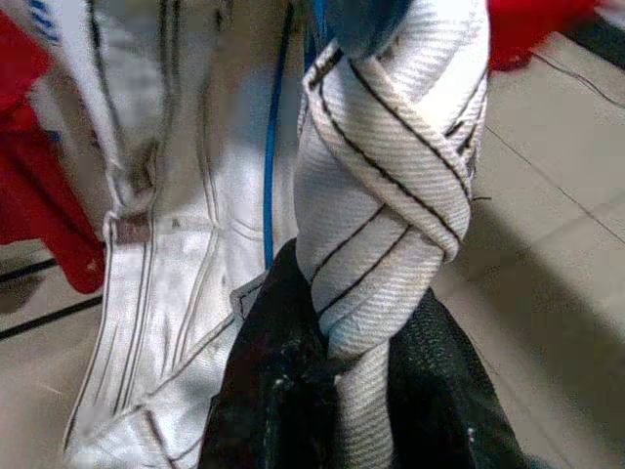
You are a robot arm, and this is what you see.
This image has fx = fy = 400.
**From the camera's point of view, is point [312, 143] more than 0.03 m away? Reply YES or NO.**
YES

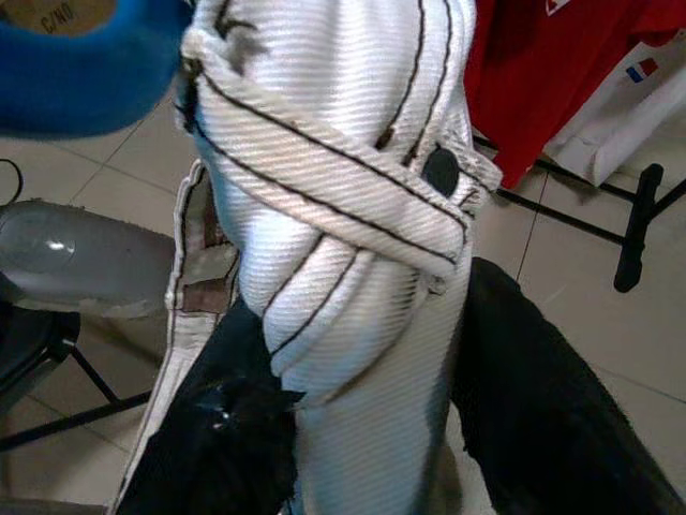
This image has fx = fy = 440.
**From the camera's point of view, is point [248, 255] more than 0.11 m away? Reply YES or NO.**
NO

